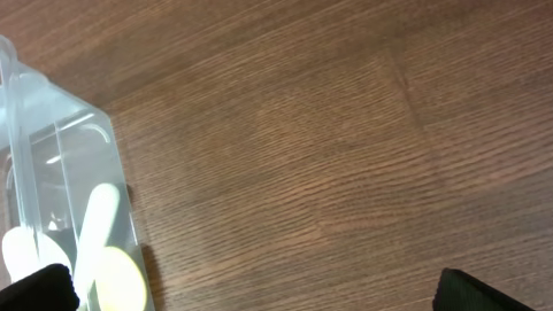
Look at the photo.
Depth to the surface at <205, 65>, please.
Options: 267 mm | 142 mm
267 mm
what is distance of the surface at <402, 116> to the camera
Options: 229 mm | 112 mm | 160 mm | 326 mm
229 mm
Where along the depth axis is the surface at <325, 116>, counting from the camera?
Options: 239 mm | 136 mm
239 mm
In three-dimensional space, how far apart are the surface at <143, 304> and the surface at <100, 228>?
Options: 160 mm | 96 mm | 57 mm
57 mm
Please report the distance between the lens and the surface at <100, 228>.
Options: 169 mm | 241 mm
241 mm
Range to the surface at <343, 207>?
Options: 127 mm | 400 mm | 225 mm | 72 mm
225 mm
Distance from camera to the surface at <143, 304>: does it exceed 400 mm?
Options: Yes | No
No
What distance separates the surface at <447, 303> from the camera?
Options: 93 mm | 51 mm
93 mm
